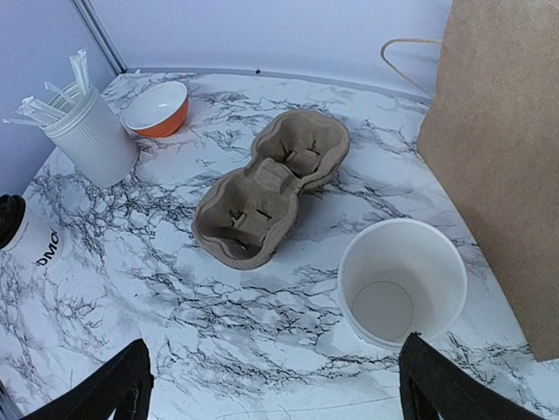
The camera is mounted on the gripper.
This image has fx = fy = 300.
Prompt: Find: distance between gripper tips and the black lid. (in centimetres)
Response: Approx. 43.3 centimetres.

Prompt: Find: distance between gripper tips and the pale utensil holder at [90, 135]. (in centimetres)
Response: Approx. 41.4 centimetres.

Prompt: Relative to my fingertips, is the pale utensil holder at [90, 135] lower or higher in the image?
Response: Higher.

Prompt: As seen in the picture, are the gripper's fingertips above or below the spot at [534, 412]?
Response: Above.

